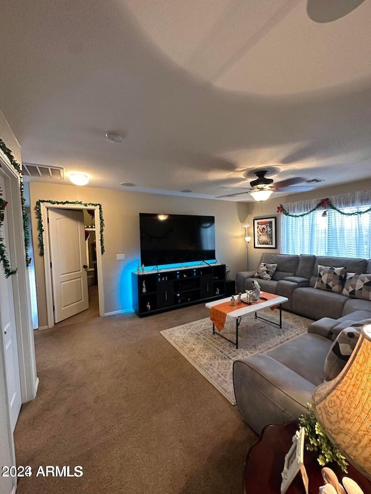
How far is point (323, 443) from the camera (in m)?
0.784
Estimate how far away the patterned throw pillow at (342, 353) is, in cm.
128.5
